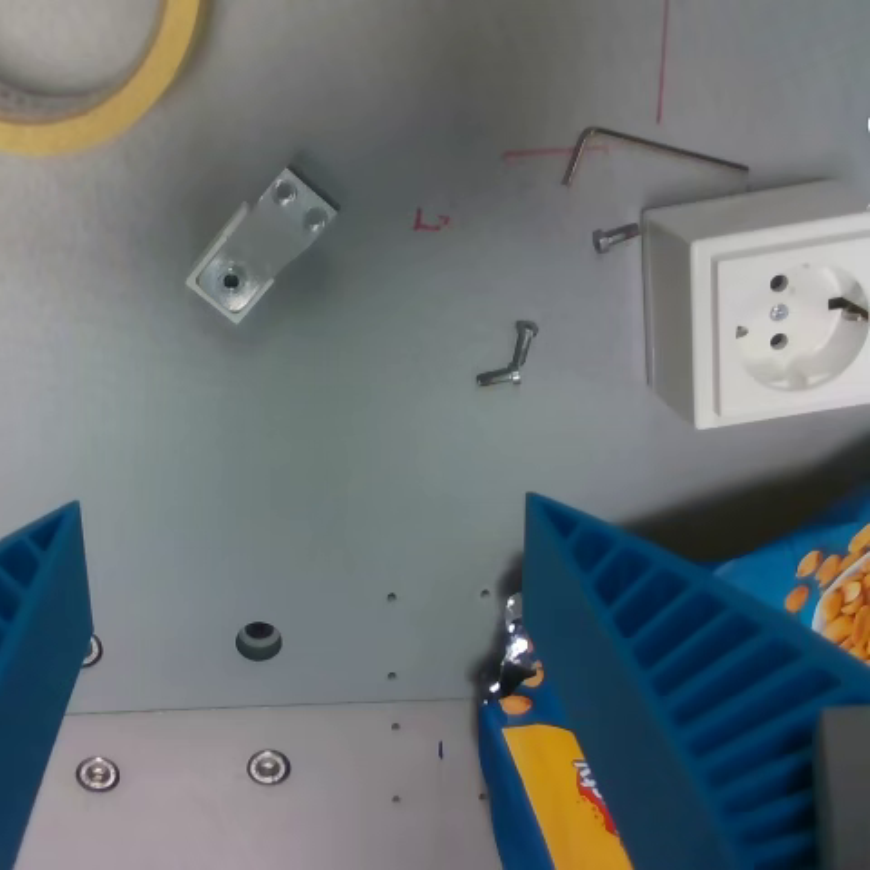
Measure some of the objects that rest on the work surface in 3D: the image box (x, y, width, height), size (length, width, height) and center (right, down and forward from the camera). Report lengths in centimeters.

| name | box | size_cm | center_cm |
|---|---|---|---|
| metal bracket | [187, 169, 152, 154] | [5.0, 2.3, 3.2] | [-5.7, -6.3, 34.9] |

